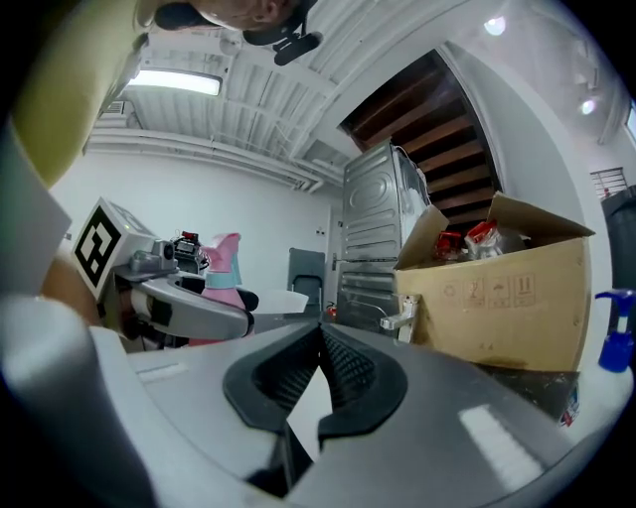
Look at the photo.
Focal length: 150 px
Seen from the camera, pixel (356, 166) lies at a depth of 1058 mm.
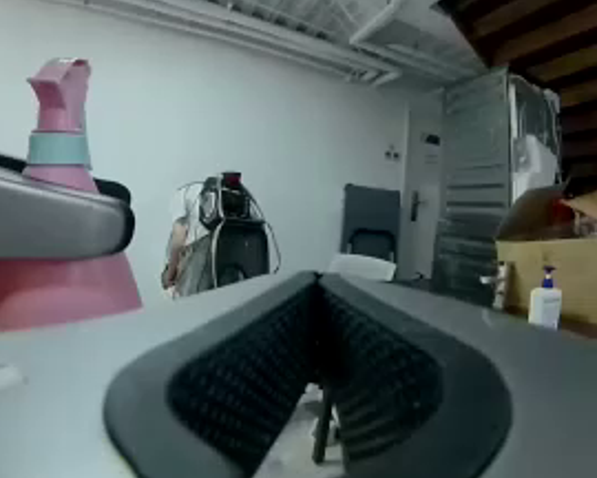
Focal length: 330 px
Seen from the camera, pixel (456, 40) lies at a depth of 2175 mm.
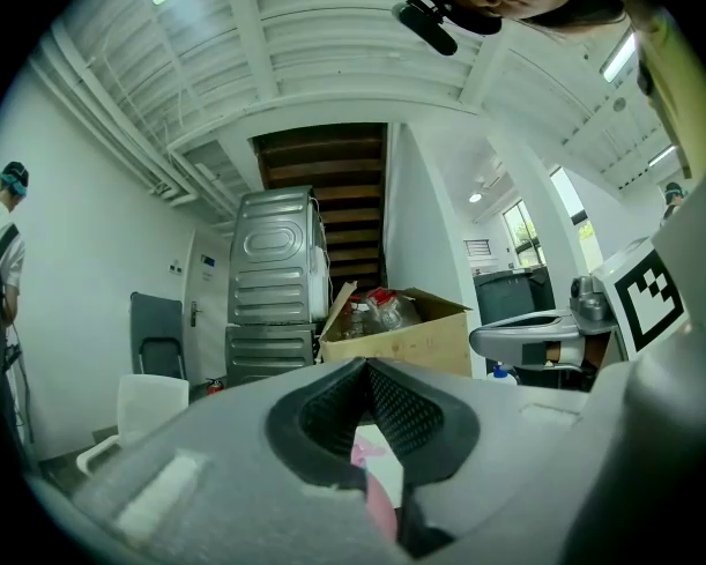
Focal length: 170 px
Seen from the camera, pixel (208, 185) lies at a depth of 1408 mm.
